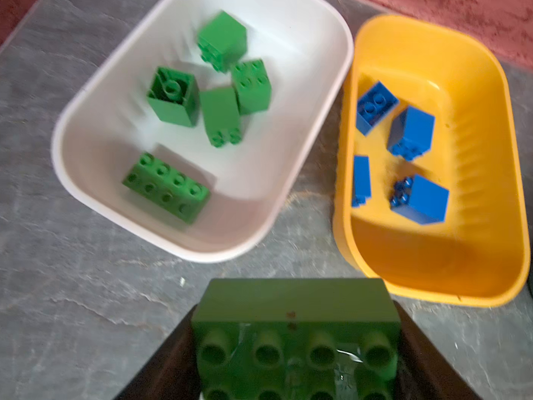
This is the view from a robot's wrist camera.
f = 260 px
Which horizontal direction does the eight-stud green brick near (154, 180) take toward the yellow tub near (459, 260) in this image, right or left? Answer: Right.
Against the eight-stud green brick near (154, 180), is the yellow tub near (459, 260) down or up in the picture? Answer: Down.
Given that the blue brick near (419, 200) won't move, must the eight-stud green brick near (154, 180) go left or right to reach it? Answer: Right.
